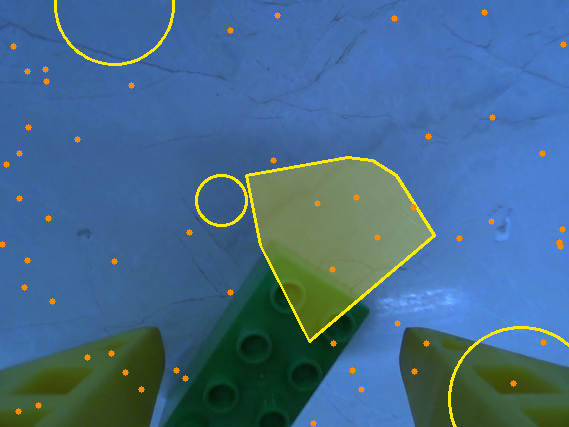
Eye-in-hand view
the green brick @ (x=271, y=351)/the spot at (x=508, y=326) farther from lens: the spot at (x=508, y=326)
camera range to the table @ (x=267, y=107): 10.6 cm
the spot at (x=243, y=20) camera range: 10.2 cm
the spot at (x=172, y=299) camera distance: 10.9 cm
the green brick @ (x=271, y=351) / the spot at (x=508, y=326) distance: 9.0 cm
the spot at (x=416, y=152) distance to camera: 11.3 cm
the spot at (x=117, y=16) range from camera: 9.8 cm
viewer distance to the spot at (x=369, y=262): 11.5 cm
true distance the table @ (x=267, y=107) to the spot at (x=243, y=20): 2.6 cm
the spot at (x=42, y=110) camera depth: 9.9 cm
